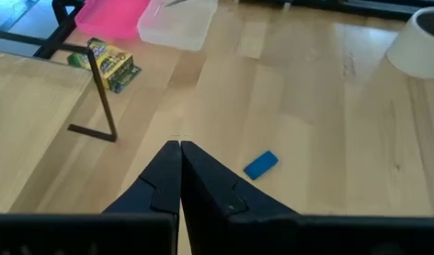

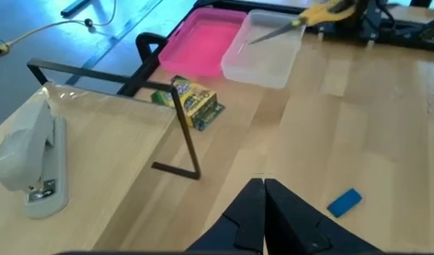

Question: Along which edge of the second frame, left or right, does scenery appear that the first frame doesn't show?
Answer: left

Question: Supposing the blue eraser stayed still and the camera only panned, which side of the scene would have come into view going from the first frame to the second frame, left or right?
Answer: left

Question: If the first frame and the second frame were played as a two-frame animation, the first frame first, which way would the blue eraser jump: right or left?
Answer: right

